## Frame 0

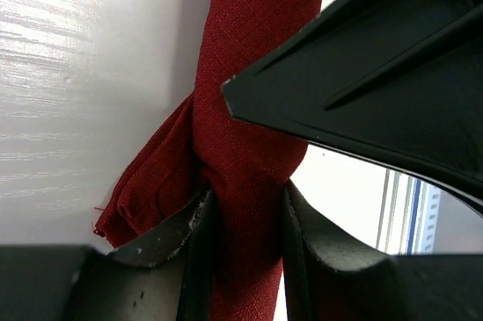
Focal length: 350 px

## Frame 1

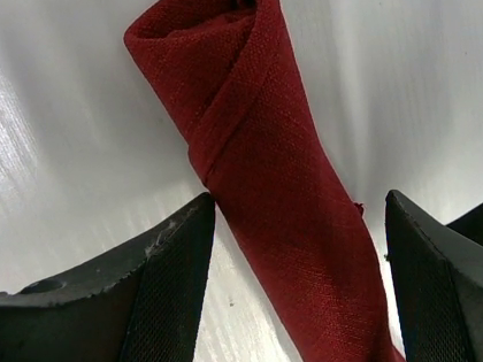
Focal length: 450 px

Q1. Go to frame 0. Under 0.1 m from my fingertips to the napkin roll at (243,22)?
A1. yes

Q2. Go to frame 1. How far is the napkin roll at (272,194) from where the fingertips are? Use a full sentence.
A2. The straight-line distance between the gripper tips and the napkin roll at (272,194) is 0.010 m.

